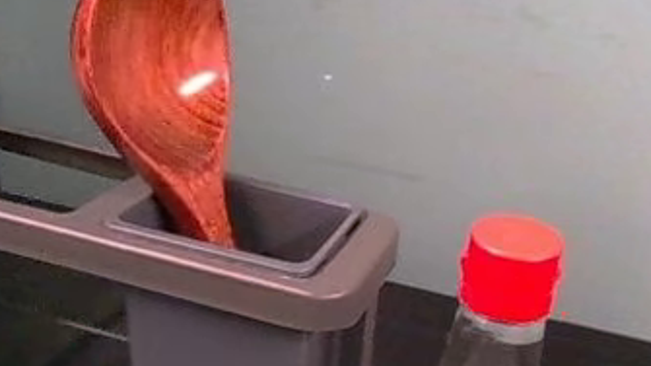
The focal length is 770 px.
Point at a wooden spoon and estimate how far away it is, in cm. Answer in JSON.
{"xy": [150, 32], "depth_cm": 22.8}
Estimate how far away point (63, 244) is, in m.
0.211
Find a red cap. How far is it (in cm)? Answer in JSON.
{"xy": [512, 259], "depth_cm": 21.6}
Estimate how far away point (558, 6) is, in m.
0.705
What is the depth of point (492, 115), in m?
0.768
